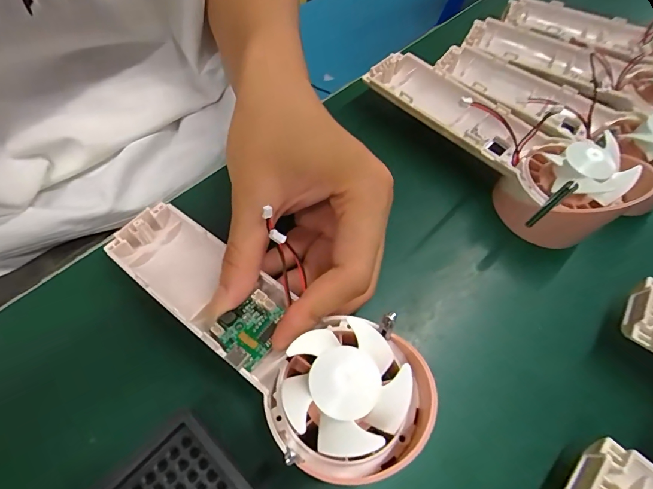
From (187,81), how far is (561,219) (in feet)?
1.08

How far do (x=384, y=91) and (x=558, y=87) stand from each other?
12.3 cm

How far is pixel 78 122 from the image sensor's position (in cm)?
29.3

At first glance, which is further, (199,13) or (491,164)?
(199,13)

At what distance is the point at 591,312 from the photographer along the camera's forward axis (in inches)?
9.33

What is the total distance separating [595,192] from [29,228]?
389 millimetres

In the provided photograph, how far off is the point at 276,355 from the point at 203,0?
27.5 centimetres

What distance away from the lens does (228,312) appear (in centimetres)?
17.0

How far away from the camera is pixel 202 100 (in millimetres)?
366

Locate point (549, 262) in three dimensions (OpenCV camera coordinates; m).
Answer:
(0.144, 0.012, 0.255)

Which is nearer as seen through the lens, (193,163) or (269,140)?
(269,140)

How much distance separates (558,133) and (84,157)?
1.158ft

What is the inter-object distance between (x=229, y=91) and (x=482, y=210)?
26.9 centimetres

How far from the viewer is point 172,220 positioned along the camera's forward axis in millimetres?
211

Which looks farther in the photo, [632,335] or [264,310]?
[632,335]

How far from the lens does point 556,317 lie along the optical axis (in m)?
0.24

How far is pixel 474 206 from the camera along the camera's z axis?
0.852ft

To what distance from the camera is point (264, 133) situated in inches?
6.88

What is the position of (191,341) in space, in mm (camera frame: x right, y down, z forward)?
(-67, 48, 184)

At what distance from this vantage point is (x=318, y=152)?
0.17 meters

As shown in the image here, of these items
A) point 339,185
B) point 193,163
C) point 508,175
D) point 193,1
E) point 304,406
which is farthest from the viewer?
point 193,163

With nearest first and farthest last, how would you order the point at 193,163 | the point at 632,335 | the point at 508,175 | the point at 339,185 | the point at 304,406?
the point at 304,406, the point at 339,185, the point at 632,335, the point at 508,175, the point at 193,163

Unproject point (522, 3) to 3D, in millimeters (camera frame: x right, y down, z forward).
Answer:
(153, -189, 307)
